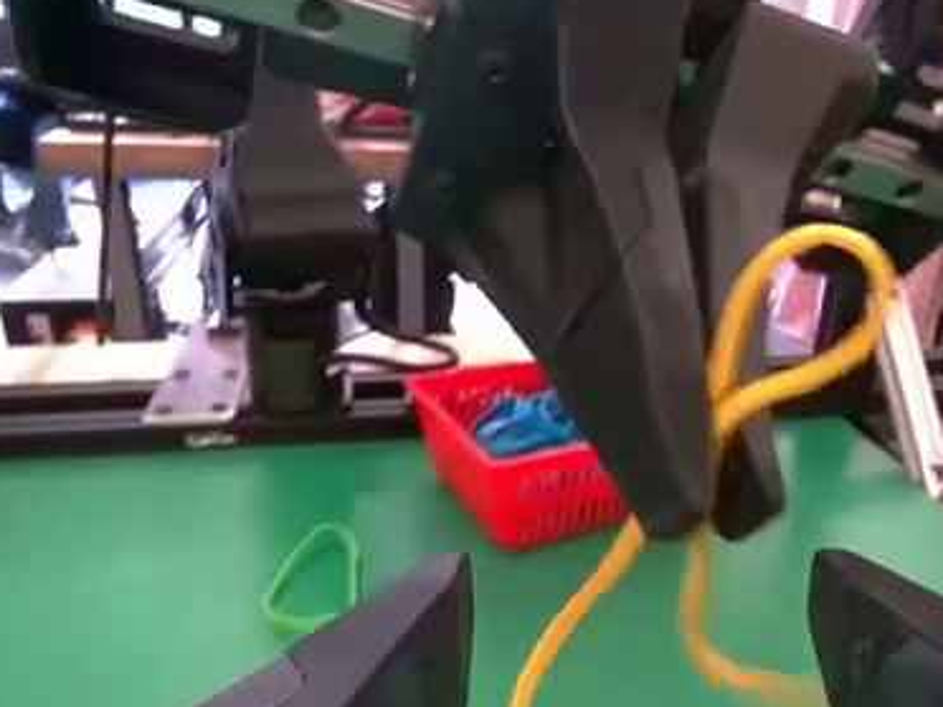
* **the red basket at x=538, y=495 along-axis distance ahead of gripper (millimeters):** 255
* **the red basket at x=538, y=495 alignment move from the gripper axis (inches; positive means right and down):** (-0.9, 3.7)
